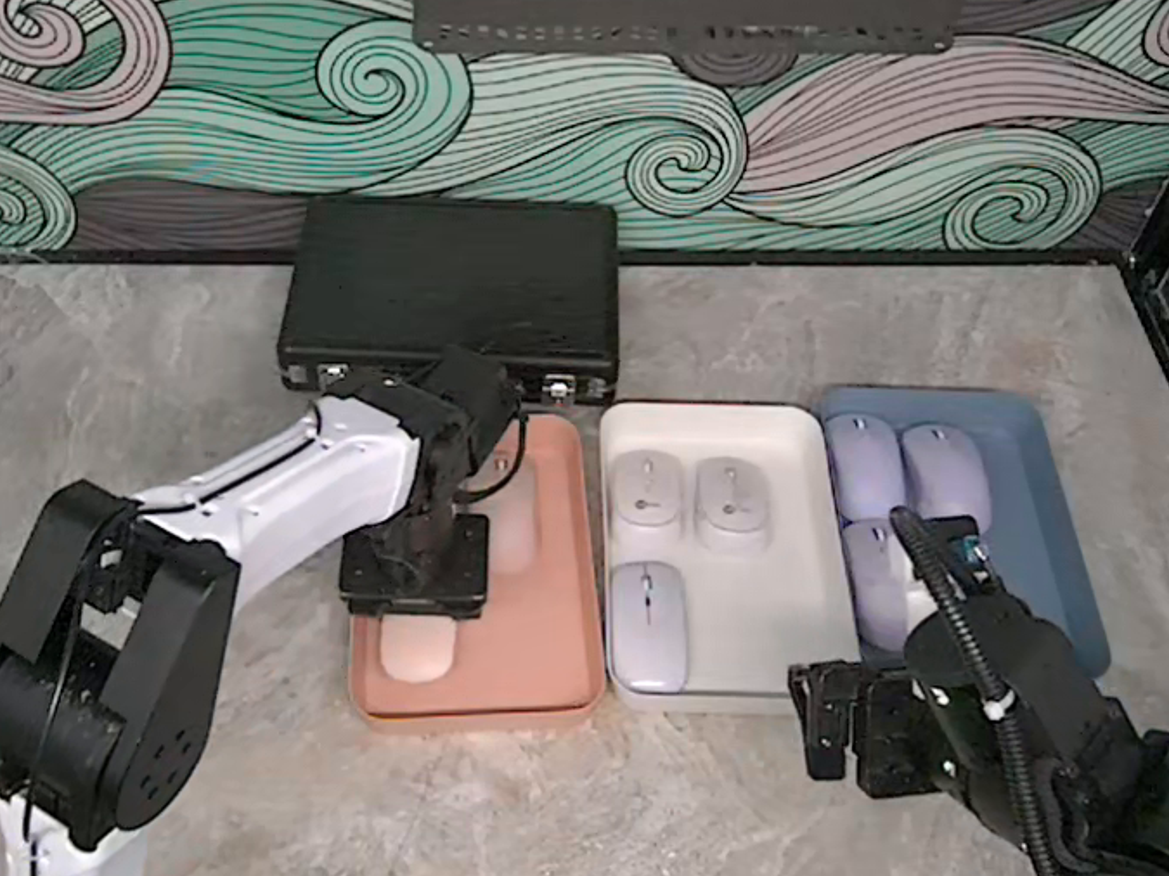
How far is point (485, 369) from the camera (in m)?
0.812
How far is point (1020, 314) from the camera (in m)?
1.198
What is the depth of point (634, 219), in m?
1.243
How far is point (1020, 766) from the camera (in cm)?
53.5
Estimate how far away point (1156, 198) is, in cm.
122.6
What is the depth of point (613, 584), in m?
0.979
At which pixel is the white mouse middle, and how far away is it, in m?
(648, 485), 1.037 m
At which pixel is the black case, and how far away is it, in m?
(549, 279), 1.130 m
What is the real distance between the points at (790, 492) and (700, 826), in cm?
29.8
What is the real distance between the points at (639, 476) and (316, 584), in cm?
27.8
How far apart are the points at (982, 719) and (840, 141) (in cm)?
76.1
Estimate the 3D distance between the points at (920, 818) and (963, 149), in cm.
62.2
